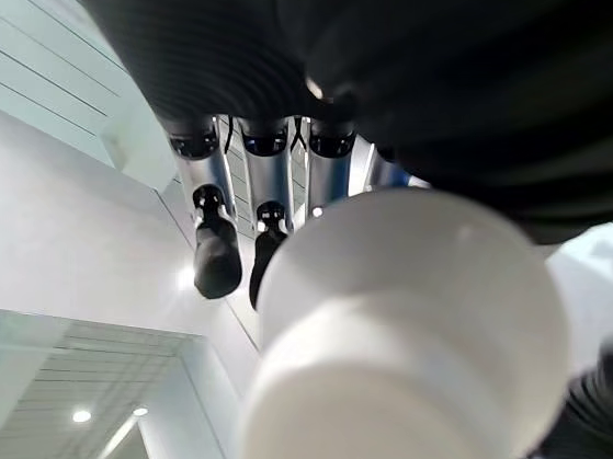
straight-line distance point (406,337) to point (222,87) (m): 0.063
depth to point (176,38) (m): 0.065
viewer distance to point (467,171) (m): 0.066
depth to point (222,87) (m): 0.075
